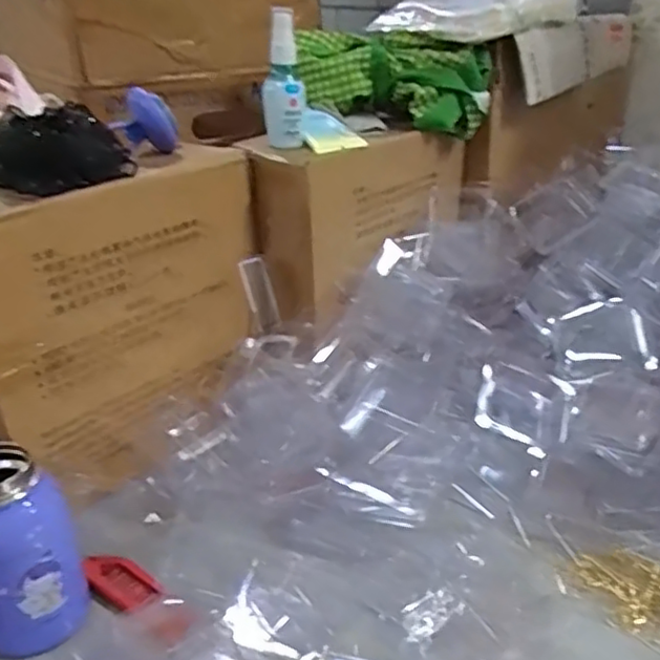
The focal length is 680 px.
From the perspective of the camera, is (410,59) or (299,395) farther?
(410,59)

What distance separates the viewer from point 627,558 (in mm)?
527

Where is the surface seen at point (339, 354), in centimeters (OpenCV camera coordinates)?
(1.0, 2.5, 69.5)

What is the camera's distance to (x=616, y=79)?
0.955 meters

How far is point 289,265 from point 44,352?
0.243 metres

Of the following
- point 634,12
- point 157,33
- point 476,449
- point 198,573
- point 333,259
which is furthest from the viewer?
point 634,12

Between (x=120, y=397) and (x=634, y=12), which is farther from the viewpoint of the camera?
(x=634, y=12)

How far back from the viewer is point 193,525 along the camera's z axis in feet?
1.915

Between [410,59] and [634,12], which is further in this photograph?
[634,12]

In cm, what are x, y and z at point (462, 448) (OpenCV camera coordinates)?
(11.8, 10.5, 59.0)

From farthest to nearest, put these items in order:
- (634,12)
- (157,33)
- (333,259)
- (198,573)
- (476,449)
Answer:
(634,12) → (157,33) → (333,259) → (476,449) → (198,573)

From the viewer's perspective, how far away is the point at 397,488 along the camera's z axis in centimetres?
58.1

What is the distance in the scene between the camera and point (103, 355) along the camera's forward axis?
60.3 cm

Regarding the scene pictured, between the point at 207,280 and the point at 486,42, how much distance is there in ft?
1.312

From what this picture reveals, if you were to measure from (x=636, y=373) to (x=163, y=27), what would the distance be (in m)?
0.643

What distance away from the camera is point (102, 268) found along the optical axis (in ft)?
1.899

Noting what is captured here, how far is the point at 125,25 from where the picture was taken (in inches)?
30.79

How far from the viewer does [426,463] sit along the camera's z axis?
0.588 metres

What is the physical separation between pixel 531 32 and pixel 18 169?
1.865 ft

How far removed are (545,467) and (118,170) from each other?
1.482 ft

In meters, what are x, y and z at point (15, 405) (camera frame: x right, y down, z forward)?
(-0.248, 0.061, 0.551)

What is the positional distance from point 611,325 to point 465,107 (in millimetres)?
285

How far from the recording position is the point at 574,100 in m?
0.920
